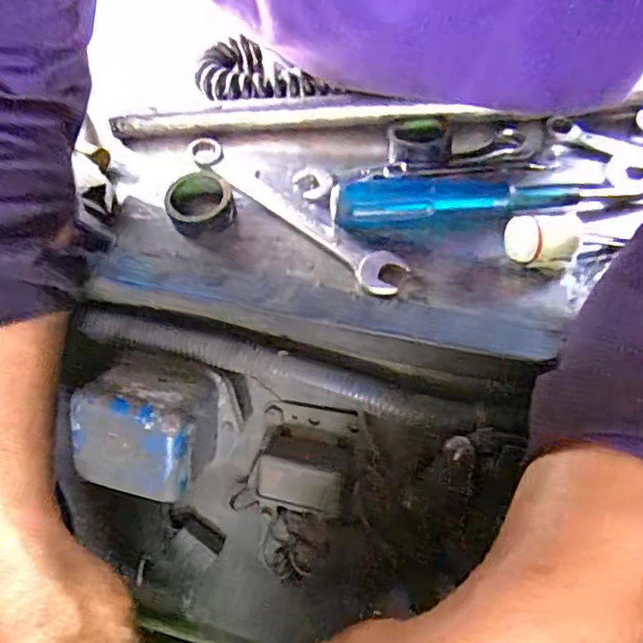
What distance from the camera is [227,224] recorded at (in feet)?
1.191

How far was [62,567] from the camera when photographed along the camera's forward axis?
276mm

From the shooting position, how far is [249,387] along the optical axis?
35.5cm

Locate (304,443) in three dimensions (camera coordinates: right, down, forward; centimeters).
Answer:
(-1.0, 7.3, 35.5)

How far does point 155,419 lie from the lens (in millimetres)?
290

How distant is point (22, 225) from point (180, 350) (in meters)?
0.101

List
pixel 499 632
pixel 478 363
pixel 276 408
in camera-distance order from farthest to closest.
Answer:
pixel 276 408
pixel 478 363
pixel 499 632

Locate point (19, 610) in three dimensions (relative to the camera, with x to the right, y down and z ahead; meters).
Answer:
(-0.134, 0.128, 0.265)

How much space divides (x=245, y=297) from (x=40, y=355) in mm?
108

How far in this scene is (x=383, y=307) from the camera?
1.060 ft

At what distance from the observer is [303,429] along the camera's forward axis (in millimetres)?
354

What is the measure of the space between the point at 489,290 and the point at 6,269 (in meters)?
0.246

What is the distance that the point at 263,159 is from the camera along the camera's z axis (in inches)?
16.31

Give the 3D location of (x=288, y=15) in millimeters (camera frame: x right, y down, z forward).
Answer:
(-16, -144, 281)

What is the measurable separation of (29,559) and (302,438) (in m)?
0.153

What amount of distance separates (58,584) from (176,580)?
5.23 inches

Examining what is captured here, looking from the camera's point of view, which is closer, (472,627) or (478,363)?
(472,627)

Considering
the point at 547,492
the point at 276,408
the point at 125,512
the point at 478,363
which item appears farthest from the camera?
the point at 125,512

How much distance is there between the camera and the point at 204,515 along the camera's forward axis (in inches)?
15.64

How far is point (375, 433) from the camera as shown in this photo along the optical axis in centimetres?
33.6

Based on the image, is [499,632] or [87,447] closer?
[499,632]

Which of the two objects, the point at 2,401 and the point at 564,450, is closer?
the point at 564,450

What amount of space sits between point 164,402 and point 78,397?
0.044 m
